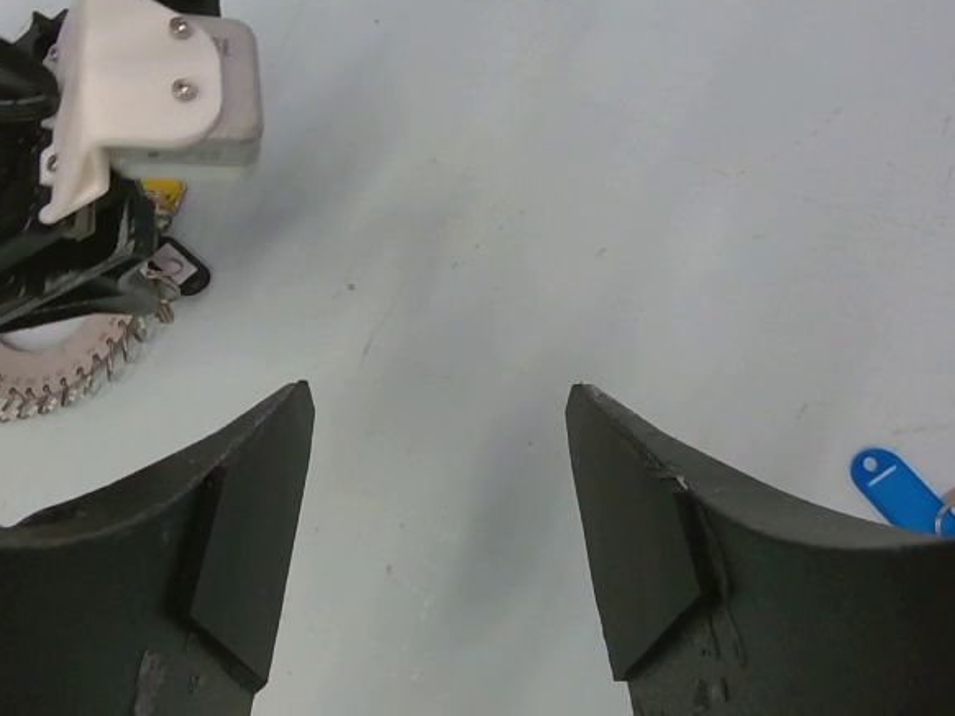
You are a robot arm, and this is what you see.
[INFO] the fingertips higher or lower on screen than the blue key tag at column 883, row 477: higher
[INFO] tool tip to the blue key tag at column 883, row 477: 9 in
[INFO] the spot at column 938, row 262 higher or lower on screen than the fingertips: higher
